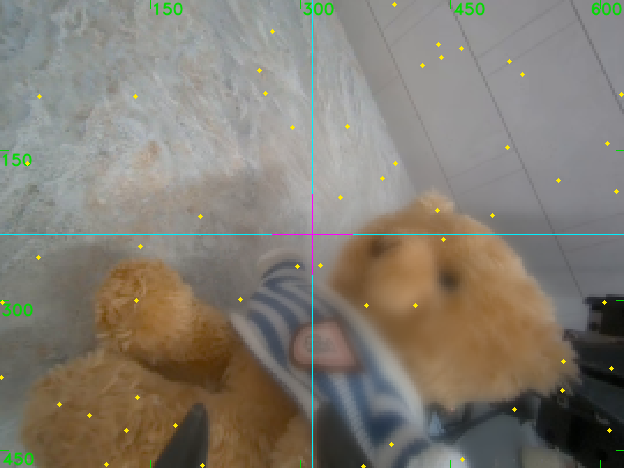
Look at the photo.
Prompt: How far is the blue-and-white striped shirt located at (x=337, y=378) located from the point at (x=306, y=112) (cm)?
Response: 40.3 centimetres

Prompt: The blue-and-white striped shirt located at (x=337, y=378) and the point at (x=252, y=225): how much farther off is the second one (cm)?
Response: 17.5 centimetres

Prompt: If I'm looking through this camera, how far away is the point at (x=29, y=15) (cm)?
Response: 22.0 centimetres

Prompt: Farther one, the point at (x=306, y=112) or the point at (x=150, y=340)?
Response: the point at (x=306, y=112)

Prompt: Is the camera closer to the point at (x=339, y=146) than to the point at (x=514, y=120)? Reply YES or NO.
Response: YES

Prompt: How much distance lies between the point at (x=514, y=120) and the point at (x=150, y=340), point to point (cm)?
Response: 71.3 centimetres

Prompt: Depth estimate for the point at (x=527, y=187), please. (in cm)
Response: 66.9 centimetres

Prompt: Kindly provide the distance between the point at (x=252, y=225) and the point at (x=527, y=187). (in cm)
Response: 58.3 centimetres

